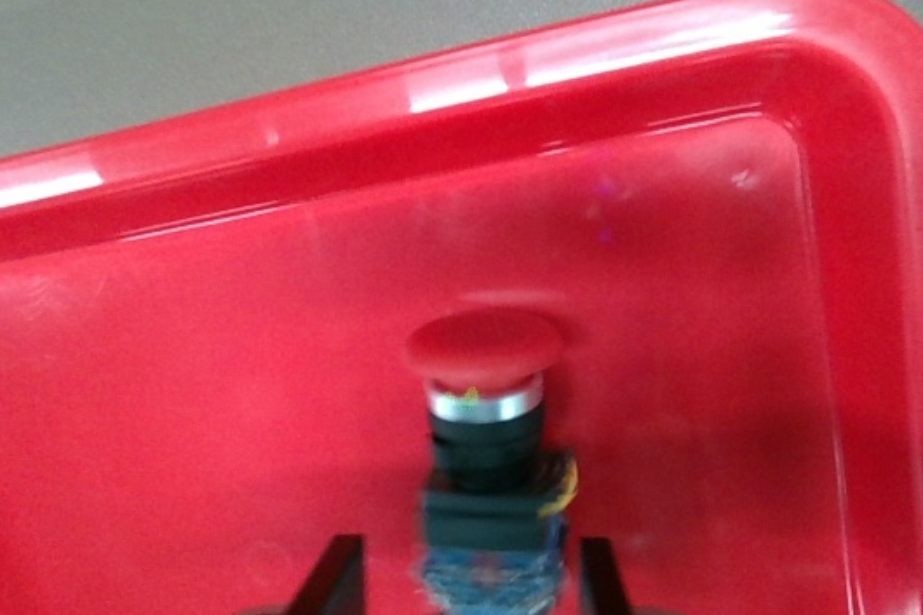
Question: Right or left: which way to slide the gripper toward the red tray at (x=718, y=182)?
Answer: right

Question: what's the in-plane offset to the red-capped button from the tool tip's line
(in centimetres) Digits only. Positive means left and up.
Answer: -0.5, +5.3

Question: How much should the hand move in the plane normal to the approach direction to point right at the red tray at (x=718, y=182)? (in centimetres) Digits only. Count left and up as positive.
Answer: -6.1, +9.5

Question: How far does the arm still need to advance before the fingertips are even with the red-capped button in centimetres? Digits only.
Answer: 0.8

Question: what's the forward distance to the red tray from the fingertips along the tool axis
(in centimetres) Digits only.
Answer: 0.9

